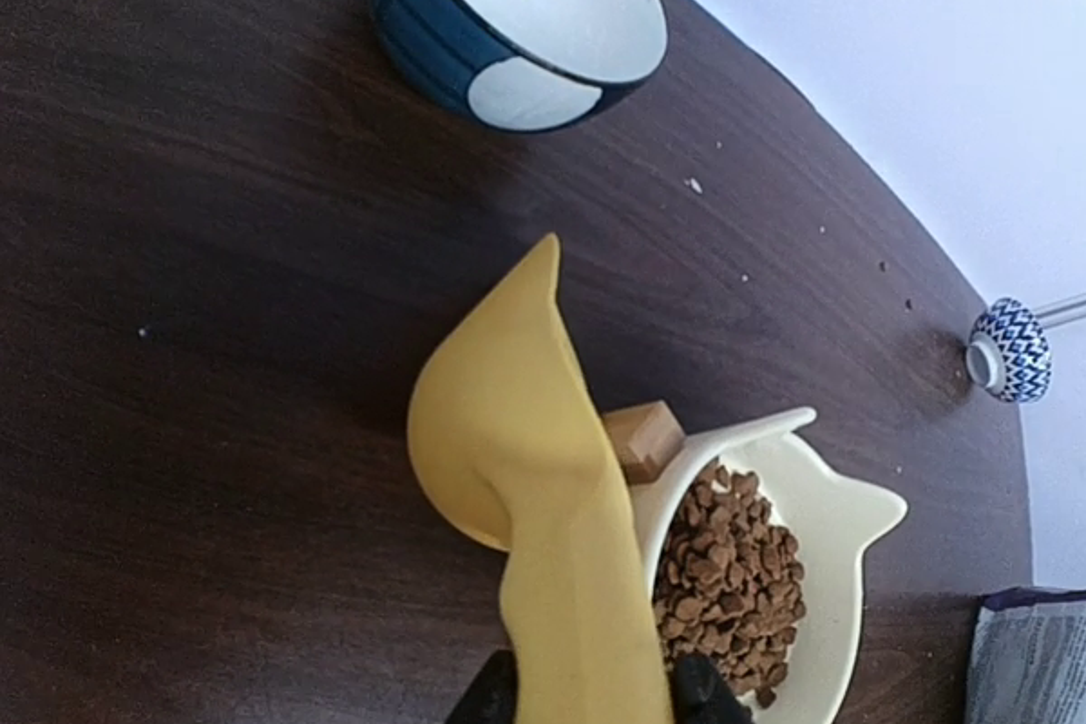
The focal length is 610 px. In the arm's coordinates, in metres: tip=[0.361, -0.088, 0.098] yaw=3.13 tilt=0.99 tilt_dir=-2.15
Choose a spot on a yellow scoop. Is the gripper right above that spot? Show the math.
Yellow scoop: at (513, 458)
Going straight down, the gripper lands at: (401, 632)
Offset right in the picture ≈ -0.007 m (measured parallel to the ground, though from here the point appears right of the landing spot)
Offset up in the picture ≈ 0.041 m
Picture right, in the arm's axes = (cos(yaw), sin(yaw)) = (cos(3.13), sin(3.13)) = (-1.000, 0.012)
Picture up, in the arm's axes = (-sin(yaw), cos(yaw)) = (-0.012, -1.000)
Move = offset right × picture right + offset up × picture up = -0.007 × (-1.000, 0.012) + 0.041 × (-0.012, -1.000) = (0.007, -0.041) m
New position = tip + move = (0.361, -0.088) + (0.007, -0.041) = (0.368, -0.129) m
Distance to move = √(0.007² + (-0.041)²) = 0.042 m
Lined up (within 0.02 m)? 0.042 ≥ 0.02, so no
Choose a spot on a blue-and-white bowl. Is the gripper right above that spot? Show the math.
Blue-and-white bowl: at (520, 19)
Going straight down, the gripper lands at: (401, 632)
Offset right in the picture ≈ 0.003 m
Offset up in the picture ≈ 0.218 m
Picture right, in the arm's axes = (cos(yaw), sin(yaw)) = (cos(3.13), sin(3.13)) = (-1.000, 0.012)
Picture up, in the arm's axes = (-sin(yaw), cos(yaw)) = (-0.012, -1.000)
Move = offset right × picture right + offset up × picture up = 0.003 × (-1.000, 0.012) + 0.218 × (-0.012, -1.000) = (-0.006, -0.218) m
New position = tip + move = (0.361, -0.088) + (-0.006, -0.218) = (0.355, -0.306) m
Distance to move = √((-0.006)² + (-0.218)²) = 0.218 m
Lined up (within 0.02 m)? 0.218 ≥ 0.02, so no
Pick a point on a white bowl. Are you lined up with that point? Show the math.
White bowl: at (835, 513)
Going straight down, the gripper lands at: (401, 632)
Offset right in the picture ≈ 0.153 m
Offset up in the picture ≈ 0.042 m
Picture right, in the arm's axes = (cos(yaw), sin(yaw)) = (cos(3.13), sin(3.13)) = (-1.000, 0.012)
Picture up, in the arm's axes = (-sin(yaw), cos(yaw)) = (-0.012, -1.000)
Move = offset right × picture right + offset up × picture up = 0.153 × (-1.000, 0.012) + 0.042 × (-0.012, -1.000) = (-0.154, -0.040) m
New position = tip + move = (0.361, -0.088) + (-0.154, -0.040) = (0.207, -0.128) m
Distance to move = √((-0.154)² + (-0.040)²) = 0.159 m
Lined up (within 0.02 m)? 0.159 ≥ 0.02, so no
